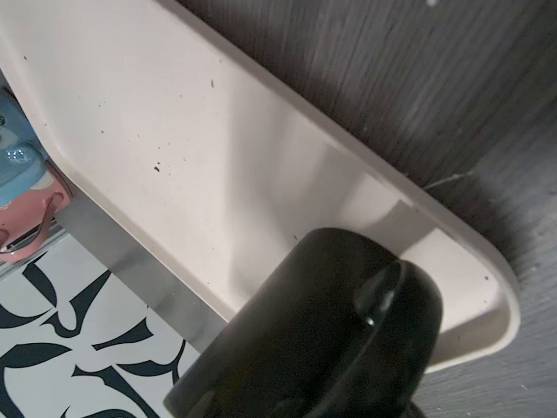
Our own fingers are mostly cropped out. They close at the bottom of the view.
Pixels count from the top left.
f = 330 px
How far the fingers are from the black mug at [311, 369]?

21mm

